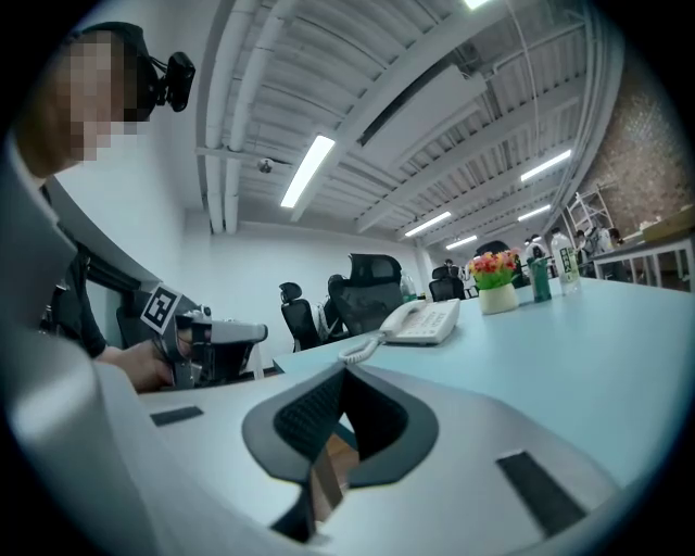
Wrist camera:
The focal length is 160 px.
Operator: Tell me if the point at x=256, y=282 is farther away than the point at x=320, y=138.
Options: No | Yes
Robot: Yes
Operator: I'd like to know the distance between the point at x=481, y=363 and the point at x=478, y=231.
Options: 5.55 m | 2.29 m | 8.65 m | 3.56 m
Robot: 5.55 m
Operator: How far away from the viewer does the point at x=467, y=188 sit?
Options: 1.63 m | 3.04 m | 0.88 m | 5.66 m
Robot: 3.04 m
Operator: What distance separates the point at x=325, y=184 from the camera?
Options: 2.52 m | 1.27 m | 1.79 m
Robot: 2.52 m
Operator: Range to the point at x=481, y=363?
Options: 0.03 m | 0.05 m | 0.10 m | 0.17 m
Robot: 0.17 m
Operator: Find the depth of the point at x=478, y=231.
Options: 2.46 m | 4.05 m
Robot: 4.05 m
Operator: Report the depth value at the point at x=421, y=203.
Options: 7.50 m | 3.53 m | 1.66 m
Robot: 3.53 m
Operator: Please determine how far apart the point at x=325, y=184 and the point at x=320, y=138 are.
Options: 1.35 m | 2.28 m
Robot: 1.35 m
